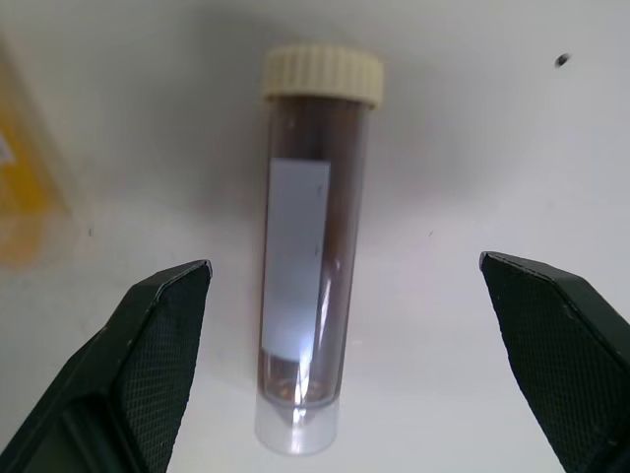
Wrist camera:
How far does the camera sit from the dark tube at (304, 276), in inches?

4.4 inches

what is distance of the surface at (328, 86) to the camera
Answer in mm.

97 millimeters

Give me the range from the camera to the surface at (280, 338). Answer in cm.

12.0 centimeters

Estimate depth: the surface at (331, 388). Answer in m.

0.128 meters

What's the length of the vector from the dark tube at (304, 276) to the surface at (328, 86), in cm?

5.1 centimeters

